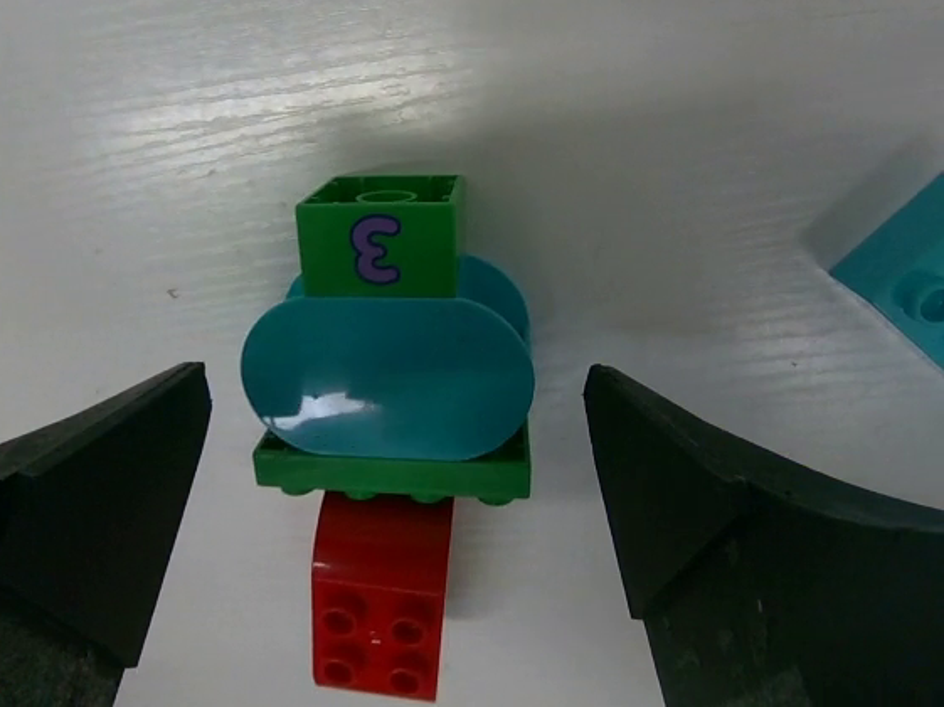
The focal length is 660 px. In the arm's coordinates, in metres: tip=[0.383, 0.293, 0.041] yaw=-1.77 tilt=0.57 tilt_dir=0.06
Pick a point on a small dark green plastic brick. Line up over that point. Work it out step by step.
Small dark green plastic brick: pixel (493, 478)
Spot straight below the gripper: (394, 383)
Gap right in the image ≈ 0.023 m
Gap up in the image ≈ -0.018 m
Image right, in the arm's axes = (cos(yaw), sin(yaw)) = (cos(-1.77), sin(-1.77)) = (-0.198, -0.980)
Image up, in the arm's axes = (-sin(yaw), cos(yaw)) = (0.980, -0.198)
Move = gap right × image right + gap up × image up = 0.023 × (-0.198, -0.980) + (-0.018) × (0.980, -0.198) = (-0.022, -0.019) m
Goal = tip + move = (0.383, 0.293) + (-0.022, -0.019) = (0.361, 0.274) m
Length of the move = √((-0.022)² + (-0.019)²) = 0.029 m
Already lined up (within 0.02 m)? 0.029 ≥ 0.02, so no
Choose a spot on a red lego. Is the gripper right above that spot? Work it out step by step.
Red lego: pixel (381, 554)
Spot straight below the gripper: (394, 383)
Gap right in the image ≈ -0.001 m
Gap up in the image ≈ -0.039 m
Image right, in the arm's axes = (cos(yaw), sin(yaw)) = (cos(-1.77), sin(-1.77)) = (-0.198, -0.980)
Image up, in the arm's axes = (-sin(yaw), cos(yaw)) = (0.980, -0.198)
Move = gap right × image right + gap up × image up = -0.001 × (-0.198, -0.980) + (-0.039) × (0.980, -0.198) = (-0.038, 0.009) m
Goal = tip + move = (0.383, 0.293) + (-0.038, 0.009) = (0.345, 0.302) m
Length of the move = √((-0.038)² + 0.009²) = 0.039 m
Lined up (within 0.02 m)? 0.039 ≥ 0.02, so no
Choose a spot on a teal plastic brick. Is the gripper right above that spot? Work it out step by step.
Teal plastic brick: pixel (897, 268)
Spot straight below the gripper: (394, 383)
Gap right in the image ≈ 0.103 m
Gap up in the image ≈ 0.029 m
Image right, in the arm's axes = (cos(yaw), sin(yaw)) = (cos(-1.77), sin(-1.77)) = (-0.198, -0.980)
Image up, in the arm's axes = (-sin(yaw), cos(yaw)) = (0.980, -0.198)
Move = gap right × image right + gap up × image up = 0.103 × (-0.198, -0.980) + 0.029 × (0.980, -0.198) = (0.008, -0.107) m
Goal = tip + move = (0.383, 0.293) + (0.008, -0.107) = (0.391, 0.186) m
Length of the move = √(0.008² + (-0.107)²) = 0.107 m
Lined up (within 0.02 m)? 0.107 ≥ 0.02, so no
